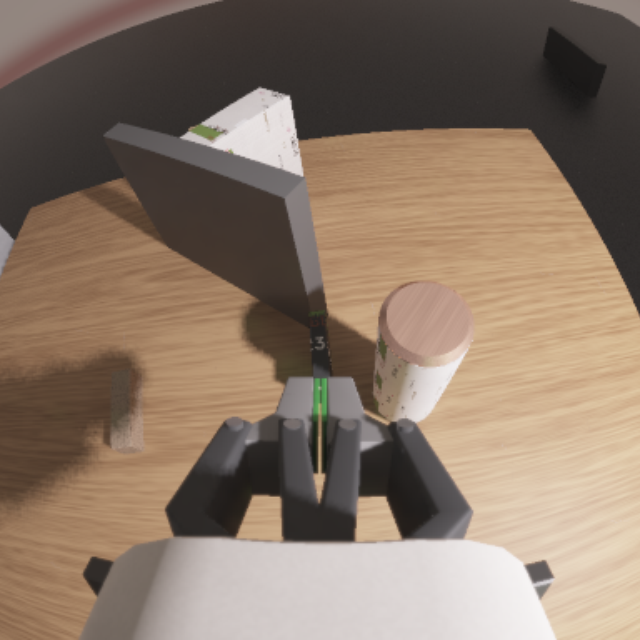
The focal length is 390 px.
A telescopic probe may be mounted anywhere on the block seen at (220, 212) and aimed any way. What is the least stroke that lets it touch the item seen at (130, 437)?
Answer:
Approximately 13 cm.
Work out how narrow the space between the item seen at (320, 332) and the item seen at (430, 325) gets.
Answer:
Approximately 3 cm.
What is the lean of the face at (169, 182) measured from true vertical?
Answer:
Approximately 0°.
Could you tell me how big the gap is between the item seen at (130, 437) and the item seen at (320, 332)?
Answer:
Approximately 16 cm.
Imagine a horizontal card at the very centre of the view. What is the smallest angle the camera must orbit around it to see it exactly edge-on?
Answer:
Approximately 61°.
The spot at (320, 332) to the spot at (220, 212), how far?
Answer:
Approximately 12 cm.
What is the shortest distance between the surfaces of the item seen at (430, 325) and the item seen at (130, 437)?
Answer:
Approximately 21 cm.
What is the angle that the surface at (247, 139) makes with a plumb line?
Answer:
Approximately 0°.
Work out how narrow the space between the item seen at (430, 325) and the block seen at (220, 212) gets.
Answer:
Approximately 7 cm.
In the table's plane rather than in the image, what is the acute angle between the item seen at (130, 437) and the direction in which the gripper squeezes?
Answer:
Approximately 78°.
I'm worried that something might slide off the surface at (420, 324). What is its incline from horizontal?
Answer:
Approximately 0°.
